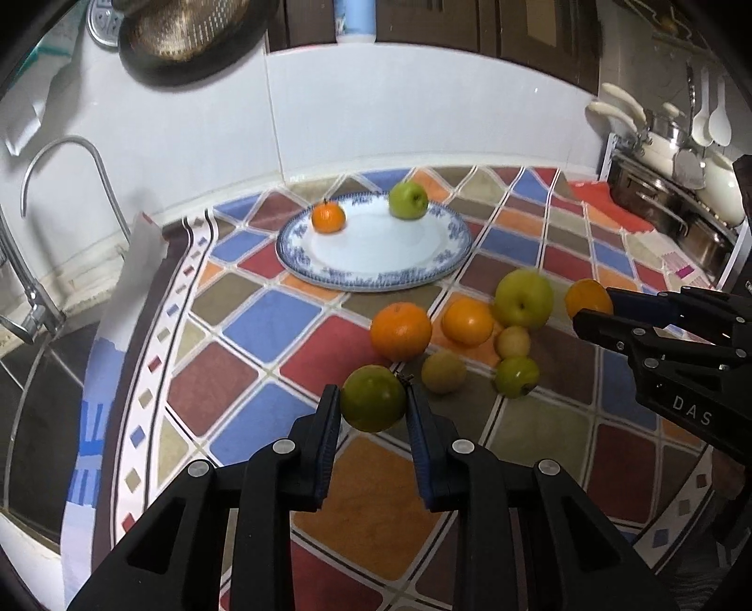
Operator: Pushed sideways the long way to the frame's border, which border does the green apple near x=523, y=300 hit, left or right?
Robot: left
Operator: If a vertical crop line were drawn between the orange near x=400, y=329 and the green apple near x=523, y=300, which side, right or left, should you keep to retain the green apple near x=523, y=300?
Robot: right
